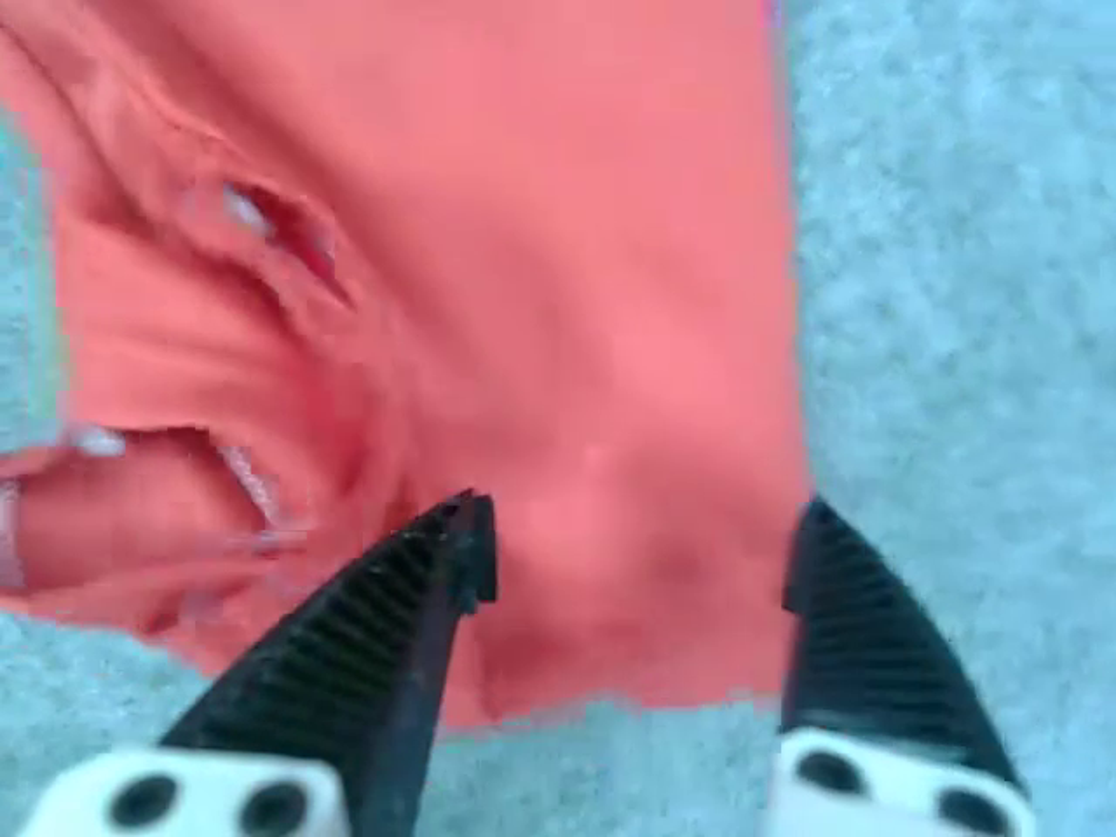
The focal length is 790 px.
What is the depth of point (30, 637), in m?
0.201
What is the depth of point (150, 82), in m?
0.146
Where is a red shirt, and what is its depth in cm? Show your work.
Pixel: (523, 264)
Edge pixels: (74, 363), (794, 363)
Apparent size = 794 - 74 = 720 px
Actual size ≈ 15.5 cm
Depth = focal length * actual size / apparent size = 790 * 15.5 / 720 = 17.0 cm
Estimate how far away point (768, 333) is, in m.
0.176
